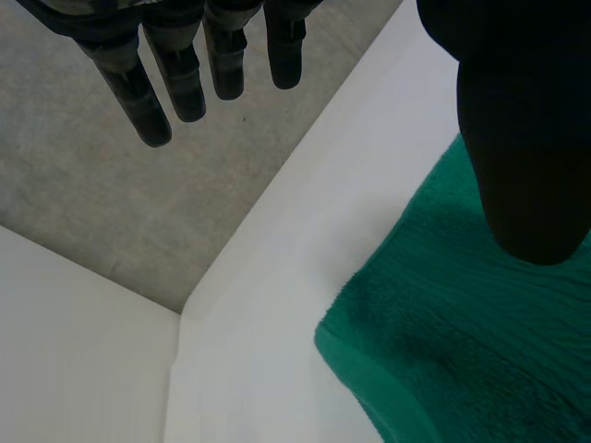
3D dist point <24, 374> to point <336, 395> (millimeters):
336
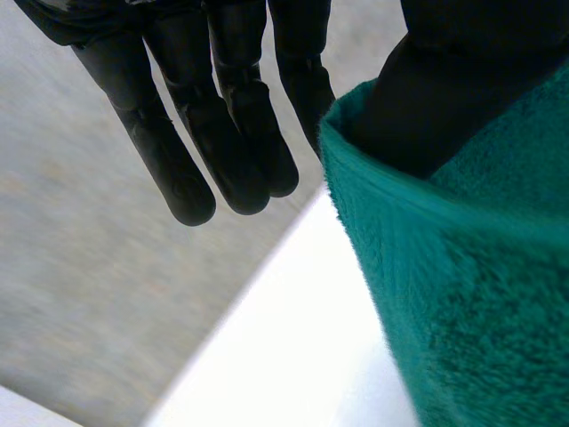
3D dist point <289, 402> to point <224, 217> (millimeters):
396
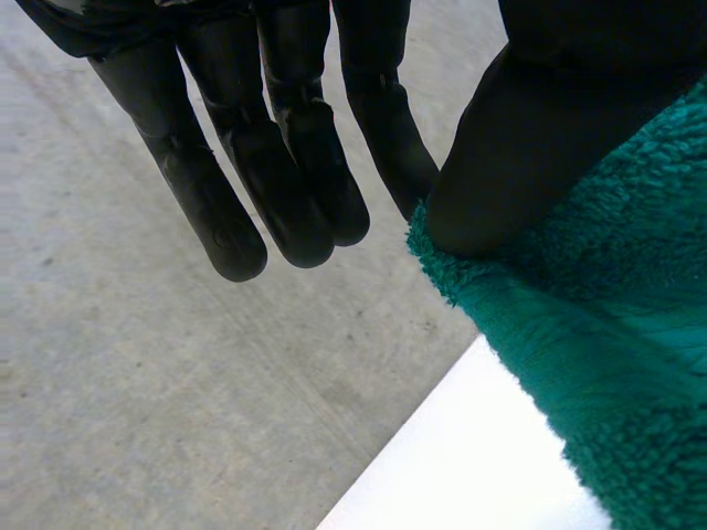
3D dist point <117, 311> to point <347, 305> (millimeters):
313
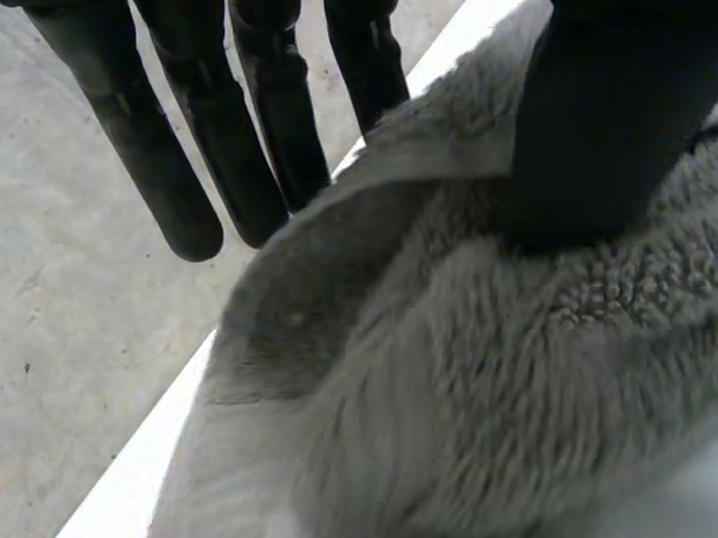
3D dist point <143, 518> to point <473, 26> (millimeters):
525
